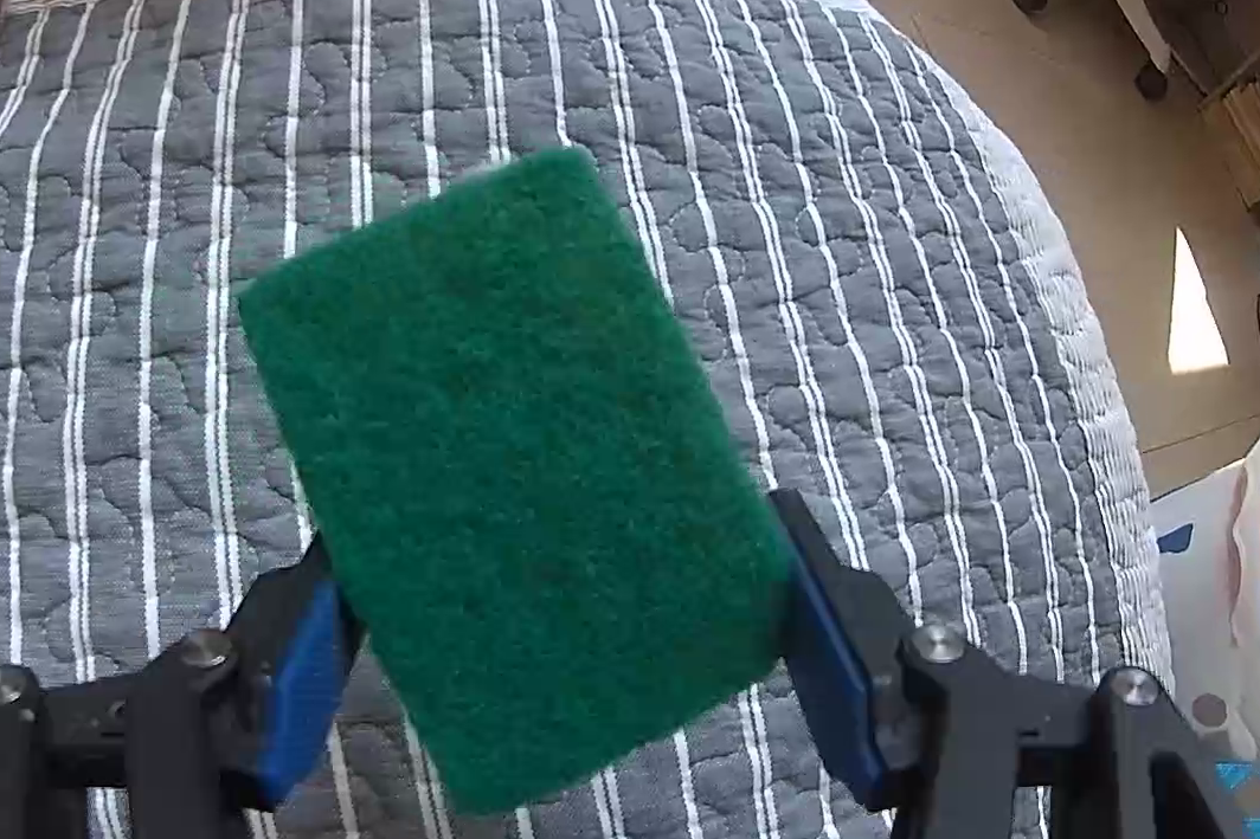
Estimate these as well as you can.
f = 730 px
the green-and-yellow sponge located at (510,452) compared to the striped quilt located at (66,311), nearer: The green-and-yellow sponge
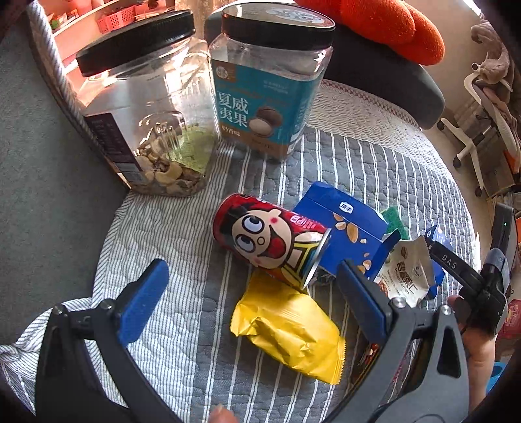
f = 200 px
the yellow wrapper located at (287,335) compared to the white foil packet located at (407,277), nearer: The yellow wrapper
